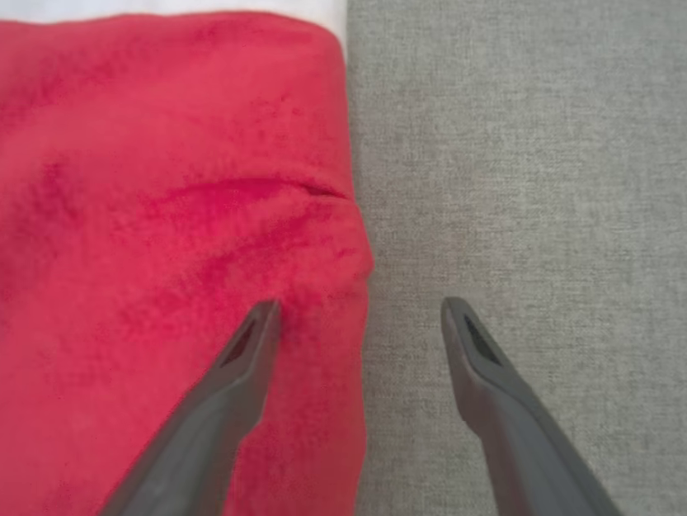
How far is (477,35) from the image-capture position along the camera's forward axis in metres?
0.149

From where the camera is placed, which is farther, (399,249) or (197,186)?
(399,249)

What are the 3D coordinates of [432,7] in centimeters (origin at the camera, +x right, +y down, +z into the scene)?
(3.3, -9.1, 15.5)

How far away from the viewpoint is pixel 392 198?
139 mm

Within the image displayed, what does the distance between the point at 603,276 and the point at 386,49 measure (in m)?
0.108

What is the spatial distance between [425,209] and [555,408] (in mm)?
75

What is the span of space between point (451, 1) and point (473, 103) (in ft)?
0.140

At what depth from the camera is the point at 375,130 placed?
0.146 m

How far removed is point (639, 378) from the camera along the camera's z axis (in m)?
0.114

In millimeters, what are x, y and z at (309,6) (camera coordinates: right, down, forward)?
(-9, -71, 124)

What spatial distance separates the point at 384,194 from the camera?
0.139m

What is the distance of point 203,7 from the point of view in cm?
12.2

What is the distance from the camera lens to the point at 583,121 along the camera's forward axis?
13.5 cm

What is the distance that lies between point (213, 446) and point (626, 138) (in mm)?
150

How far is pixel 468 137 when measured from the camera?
13.9 cm

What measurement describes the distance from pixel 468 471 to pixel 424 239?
2.96 inches

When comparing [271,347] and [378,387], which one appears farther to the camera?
[378,387]

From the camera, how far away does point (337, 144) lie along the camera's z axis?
0.388 ft

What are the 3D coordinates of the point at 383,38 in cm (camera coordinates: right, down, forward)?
(1.5, -7.9, 15.5)

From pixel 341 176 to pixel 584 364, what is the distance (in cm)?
9.3

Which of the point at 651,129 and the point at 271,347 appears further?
the point at 651,129
